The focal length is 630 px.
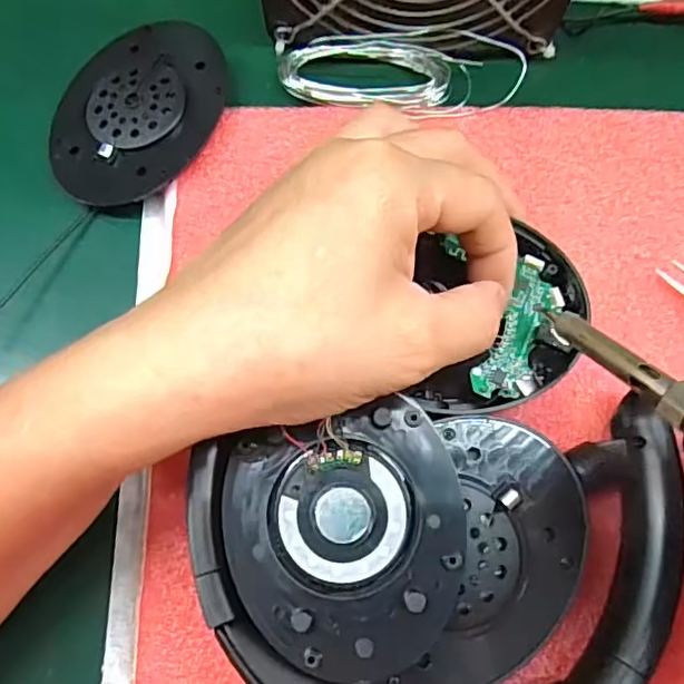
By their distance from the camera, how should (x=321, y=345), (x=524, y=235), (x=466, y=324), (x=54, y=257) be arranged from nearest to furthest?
(x=321, y=345) < (x=466, y=324) < (x=524, y=235) < (x=54, y=257)

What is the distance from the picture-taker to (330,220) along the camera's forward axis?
15.6 centimetres

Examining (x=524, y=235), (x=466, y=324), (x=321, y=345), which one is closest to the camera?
(x=321, y=345)

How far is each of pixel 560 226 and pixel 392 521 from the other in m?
0.14

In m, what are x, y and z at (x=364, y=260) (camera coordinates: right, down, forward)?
(0.006, -0.020, 0.157)

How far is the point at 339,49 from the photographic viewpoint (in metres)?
0.26

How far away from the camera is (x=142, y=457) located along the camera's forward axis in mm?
154

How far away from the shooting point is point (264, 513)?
7.32 inches

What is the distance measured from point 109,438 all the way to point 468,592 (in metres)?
0.11

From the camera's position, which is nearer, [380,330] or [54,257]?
[380,330]

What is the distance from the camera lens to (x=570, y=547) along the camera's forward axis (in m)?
0.19

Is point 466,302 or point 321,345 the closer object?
point 321,345

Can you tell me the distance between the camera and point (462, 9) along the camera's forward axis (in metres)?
0.25

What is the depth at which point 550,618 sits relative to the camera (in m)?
0.19

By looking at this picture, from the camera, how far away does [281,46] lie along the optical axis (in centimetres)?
27.1

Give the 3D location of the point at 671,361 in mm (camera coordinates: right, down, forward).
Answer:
(122, 7, 233)

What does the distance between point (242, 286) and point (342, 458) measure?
64 mm

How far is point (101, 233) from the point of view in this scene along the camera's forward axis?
0.26 m

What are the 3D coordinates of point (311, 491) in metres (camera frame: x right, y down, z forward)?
(-0.009, 0.044, 0.187)

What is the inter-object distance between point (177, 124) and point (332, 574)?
7.07 inches

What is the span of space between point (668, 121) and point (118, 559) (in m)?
0.27

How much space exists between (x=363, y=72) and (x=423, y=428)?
0.16 meters

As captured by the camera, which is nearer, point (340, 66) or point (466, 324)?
point (466, 324)
